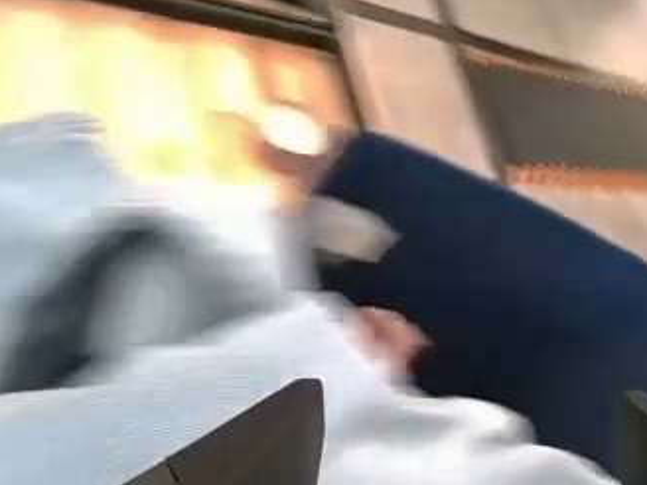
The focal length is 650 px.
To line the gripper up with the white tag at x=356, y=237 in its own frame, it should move 1.4 inches left and 0.9 inches down.
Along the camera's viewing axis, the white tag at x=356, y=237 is 13.3 inches out.
